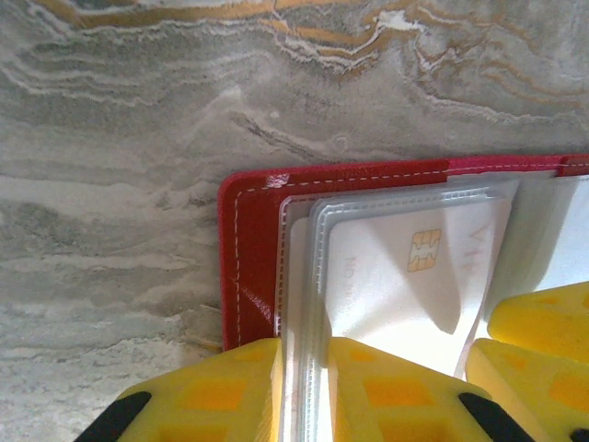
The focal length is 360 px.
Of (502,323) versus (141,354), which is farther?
(502,323)

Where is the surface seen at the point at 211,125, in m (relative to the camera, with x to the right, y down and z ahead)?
(-0.017, -0.018, 0.069)

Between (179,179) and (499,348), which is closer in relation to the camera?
(179,179)

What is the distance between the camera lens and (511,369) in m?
0.089

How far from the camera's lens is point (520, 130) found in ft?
0.331

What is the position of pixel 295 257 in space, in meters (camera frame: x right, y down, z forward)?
(-0.001, 0.008, 0.084)

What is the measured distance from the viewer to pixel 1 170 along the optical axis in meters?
0.060

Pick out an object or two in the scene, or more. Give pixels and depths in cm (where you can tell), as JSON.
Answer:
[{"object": "card holder", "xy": [248, 249], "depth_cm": 8.0}, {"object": "clear sleeve", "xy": [317, 230]}]

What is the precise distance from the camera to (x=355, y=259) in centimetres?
8.8

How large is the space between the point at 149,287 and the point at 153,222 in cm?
1.6

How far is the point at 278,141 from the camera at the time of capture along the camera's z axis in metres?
0.076

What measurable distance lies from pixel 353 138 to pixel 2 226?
70mm

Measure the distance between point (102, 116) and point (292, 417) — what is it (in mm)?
91

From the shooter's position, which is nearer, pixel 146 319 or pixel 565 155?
pixel 146 319

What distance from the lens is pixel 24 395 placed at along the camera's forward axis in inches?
3.06

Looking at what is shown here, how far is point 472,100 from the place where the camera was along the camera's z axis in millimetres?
90

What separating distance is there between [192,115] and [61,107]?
0.83 inches

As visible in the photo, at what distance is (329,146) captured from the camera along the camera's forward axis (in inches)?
3.17
